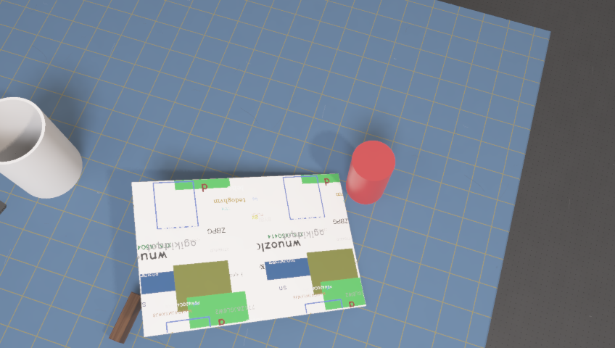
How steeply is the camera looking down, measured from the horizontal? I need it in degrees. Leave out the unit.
70
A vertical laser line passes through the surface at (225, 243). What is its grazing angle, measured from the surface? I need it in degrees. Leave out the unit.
71
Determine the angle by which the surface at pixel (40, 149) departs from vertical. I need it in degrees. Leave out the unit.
1
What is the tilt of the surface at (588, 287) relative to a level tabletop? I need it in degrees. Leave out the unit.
0
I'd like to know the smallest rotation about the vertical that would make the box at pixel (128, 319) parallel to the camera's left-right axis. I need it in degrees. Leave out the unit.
69
